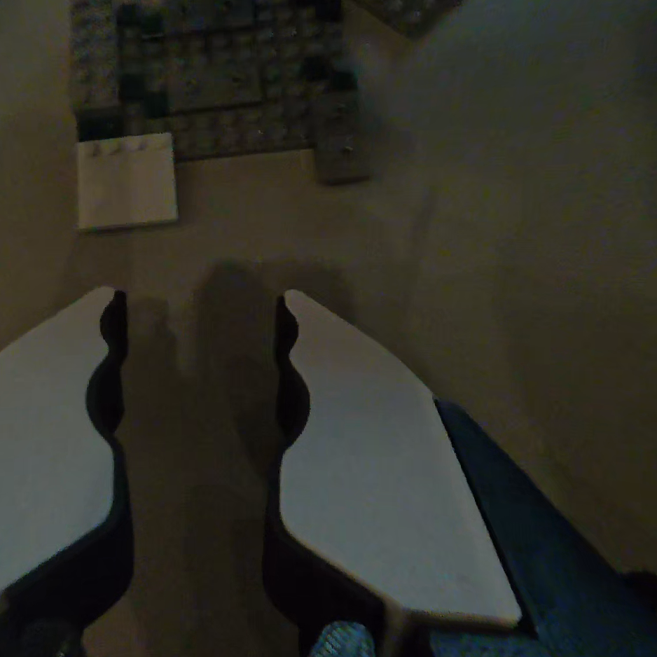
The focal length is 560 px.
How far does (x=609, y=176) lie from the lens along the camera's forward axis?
0.21m

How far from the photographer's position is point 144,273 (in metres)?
0.18

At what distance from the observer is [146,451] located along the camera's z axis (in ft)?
0.53

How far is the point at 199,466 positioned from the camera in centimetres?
16.3

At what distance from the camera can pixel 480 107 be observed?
212 millimetres

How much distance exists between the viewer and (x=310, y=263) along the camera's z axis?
0.612 ft

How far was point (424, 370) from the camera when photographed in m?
0.18

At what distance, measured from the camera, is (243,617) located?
0.504 feet

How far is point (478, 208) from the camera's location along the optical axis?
20.1cm
